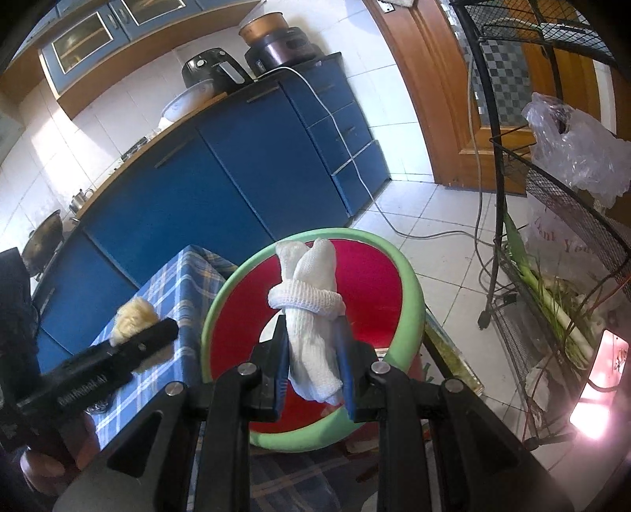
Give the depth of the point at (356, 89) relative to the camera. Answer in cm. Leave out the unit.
96.7
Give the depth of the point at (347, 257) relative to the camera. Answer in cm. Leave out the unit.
29.2
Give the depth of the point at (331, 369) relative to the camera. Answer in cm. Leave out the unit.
9.5
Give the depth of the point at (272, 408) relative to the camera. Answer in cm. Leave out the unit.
6.3
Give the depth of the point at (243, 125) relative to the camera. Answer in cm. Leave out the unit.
71.3
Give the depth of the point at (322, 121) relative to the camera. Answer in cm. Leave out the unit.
91.6
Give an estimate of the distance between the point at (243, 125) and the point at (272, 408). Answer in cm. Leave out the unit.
85.6
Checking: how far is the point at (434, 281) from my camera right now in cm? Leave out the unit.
75.2
